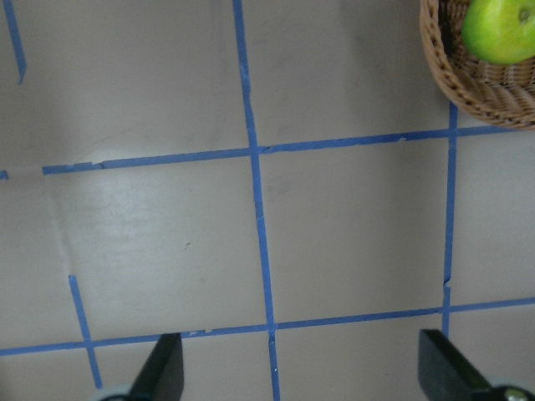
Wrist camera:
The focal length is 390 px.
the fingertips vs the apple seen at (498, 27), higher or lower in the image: lower
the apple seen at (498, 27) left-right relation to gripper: right
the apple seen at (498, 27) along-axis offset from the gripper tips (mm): 223
